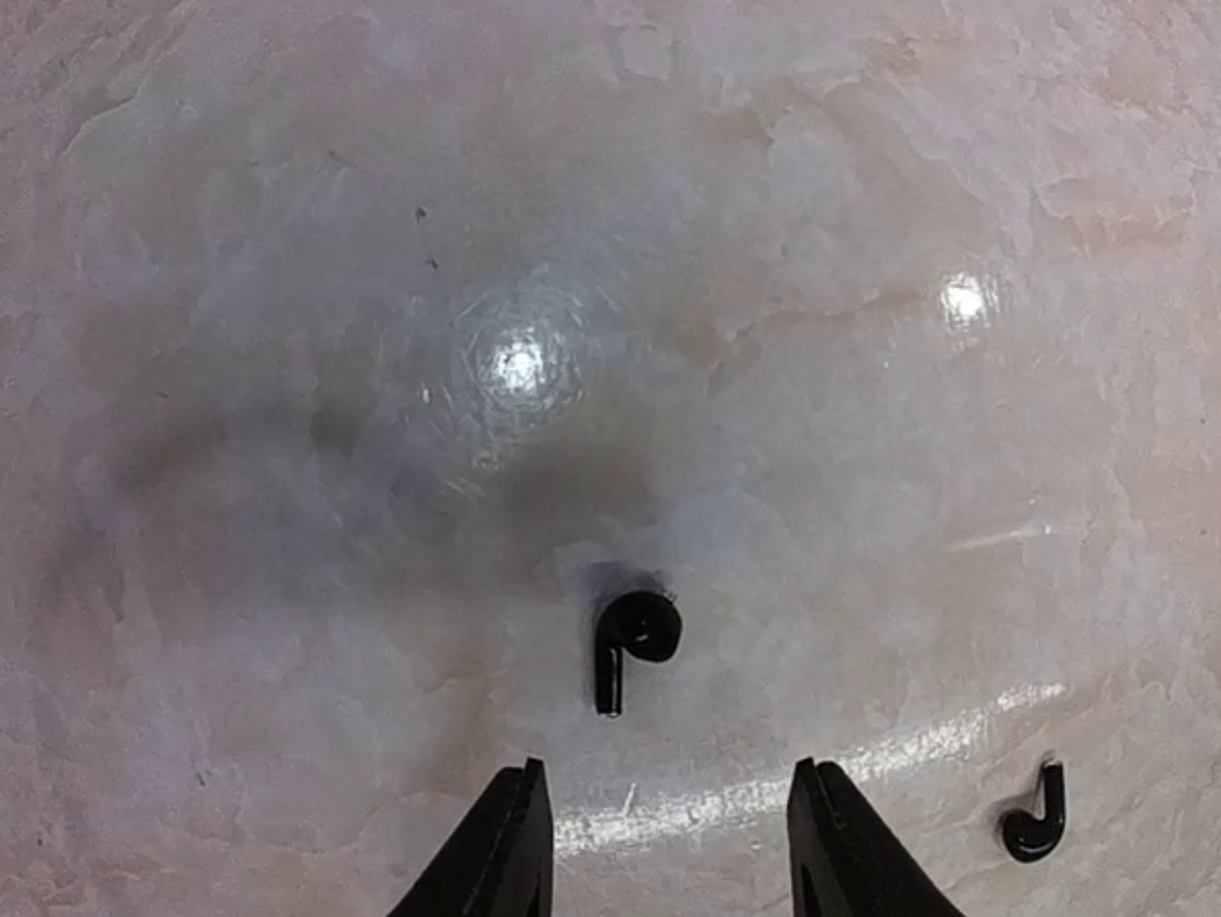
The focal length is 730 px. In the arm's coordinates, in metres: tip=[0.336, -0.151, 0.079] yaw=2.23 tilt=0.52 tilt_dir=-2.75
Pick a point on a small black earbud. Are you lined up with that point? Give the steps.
Small black earbud: pixel (642, 621)
Where the gripper would land: (622, 672)
Error right in the image ~ 0.004 m
Error up in the image ~ 0.013 m
Image right, in the arm's axes = (cos(yaw), sin(yaw)) = (cos(2.23), sin(2.23)) = (-0.612, 0.790)
Image up, in the arm's axes = (-sin(yaw), cos(yaw)) = (-0.790, -0.612)
Move = error right * image right + error up * image up = 0.004 * (-0.612, 0.790) + 0.013 * (-0.790, -0.612) = (-0.013, -0.005) m
Goal = tip + move = (0.336, -0.151) + (-0.013, -0.005) = (0.323, -0.156) m
Length of the move = sqrt((-0.013)**2 + (-0.005)**2) = 0.014 m
Lined up (within 0.02 m)? 0.014 < 0.02, so yes
